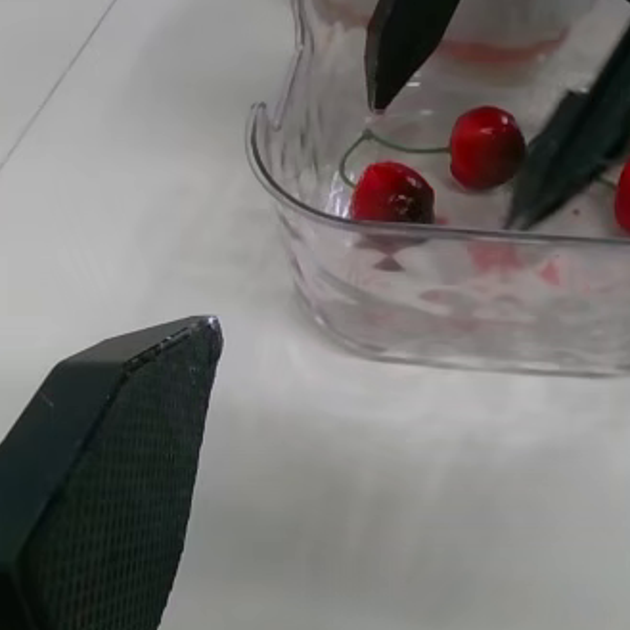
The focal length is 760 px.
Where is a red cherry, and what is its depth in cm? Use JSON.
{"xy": [489, 142], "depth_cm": 27.4}
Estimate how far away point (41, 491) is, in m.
0.060
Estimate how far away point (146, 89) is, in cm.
34.0
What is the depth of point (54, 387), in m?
0.072
